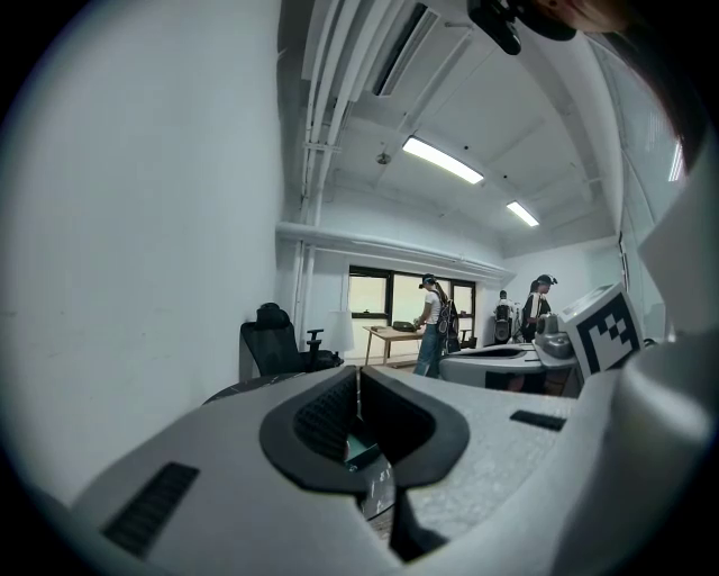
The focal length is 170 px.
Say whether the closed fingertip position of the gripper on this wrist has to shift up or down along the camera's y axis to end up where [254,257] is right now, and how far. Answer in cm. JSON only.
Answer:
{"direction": "up", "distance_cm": 30.7}

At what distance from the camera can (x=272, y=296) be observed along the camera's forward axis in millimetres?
2317

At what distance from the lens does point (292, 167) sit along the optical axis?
219.7 centimetres

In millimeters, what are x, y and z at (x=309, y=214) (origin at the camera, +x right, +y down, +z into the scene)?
(-745, -1072, 2408)

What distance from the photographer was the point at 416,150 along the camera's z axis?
1628 mm

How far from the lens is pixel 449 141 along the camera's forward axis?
193.5 cm

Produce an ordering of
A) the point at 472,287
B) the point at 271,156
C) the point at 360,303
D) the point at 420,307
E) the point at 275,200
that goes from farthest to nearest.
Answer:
the point at 472,287
the point at 420,307
the point at 360,303
the point at 275,200
the point at 271,156

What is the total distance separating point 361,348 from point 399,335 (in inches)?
44.82

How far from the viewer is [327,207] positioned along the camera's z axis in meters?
2.661

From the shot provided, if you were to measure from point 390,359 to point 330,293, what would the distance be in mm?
1782

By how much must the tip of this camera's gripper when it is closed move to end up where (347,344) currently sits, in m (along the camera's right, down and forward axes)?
(-0.056, 0.211, 0.611)

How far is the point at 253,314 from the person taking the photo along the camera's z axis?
1.479m

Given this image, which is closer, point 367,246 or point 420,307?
point 367,246

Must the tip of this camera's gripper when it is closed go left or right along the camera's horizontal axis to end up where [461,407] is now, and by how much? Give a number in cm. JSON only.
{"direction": "right", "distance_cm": 3.4}

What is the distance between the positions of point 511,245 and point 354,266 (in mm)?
4986

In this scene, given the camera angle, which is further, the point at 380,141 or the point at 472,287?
the point at 472,287

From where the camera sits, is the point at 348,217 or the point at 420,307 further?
the point at 420,307

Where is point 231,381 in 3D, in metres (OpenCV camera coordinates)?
(-0.870, 0.668, 0.911)

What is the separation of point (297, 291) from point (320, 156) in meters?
1.866

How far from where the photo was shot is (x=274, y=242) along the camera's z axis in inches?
85.32

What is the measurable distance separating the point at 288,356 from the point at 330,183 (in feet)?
9.124

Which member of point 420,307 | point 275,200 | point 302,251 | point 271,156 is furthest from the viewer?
point 420,307

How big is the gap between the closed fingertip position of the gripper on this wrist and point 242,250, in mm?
1320

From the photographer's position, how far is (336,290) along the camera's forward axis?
9.243 ft

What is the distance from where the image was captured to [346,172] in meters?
2.725

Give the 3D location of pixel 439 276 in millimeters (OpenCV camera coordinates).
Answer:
(1903, -206, 3747)

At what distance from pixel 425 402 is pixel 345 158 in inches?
124.09
